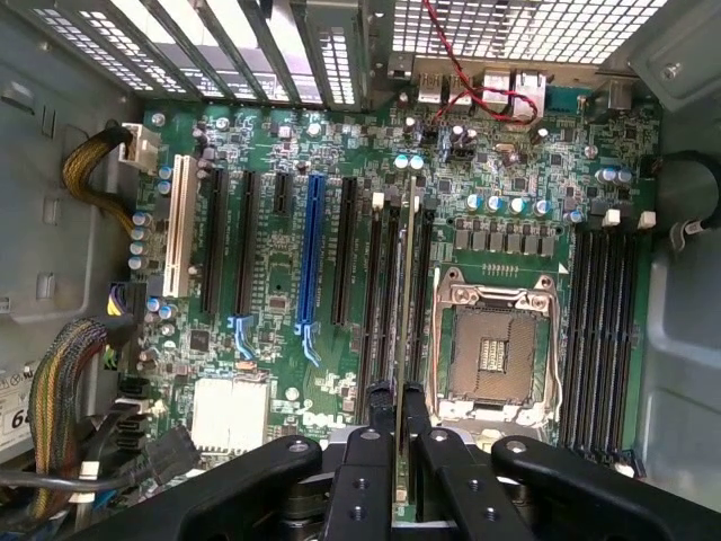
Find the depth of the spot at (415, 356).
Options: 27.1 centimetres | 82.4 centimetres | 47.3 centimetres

27.1 centimetres

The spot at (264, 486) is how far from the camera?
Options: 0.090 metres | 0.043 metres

0.090 metres

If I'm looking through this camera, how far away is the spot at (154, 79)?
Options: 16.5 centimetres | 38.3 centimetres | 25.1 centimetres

25.1 centimetres

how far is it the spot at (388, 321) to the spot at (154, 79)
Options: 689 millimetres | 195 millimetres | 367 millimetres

195 millimetres

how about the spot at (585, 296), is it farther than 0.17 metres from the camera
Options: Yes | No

Yes

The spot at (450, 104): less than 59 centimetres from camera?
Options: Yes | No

Yes

